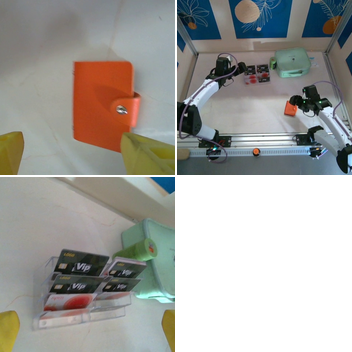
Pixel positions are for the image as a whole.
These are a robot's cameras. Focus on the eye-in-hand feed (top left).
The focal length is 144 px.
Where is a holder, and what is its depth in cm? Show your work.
Pixel: (102, 104)
Opposite edges: (106, 61), (106, 148)
Size in pixels = 148 - 61 = 87 px
True size ≈ 10.1 cm
Depth = focal length · true size / size in pixels = 144 · 10.1 / 87 = 16.7 cm
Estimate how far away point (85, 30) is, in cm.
17.6
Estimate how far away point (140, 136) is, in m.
0.083
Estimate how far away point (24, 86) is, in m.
0.245
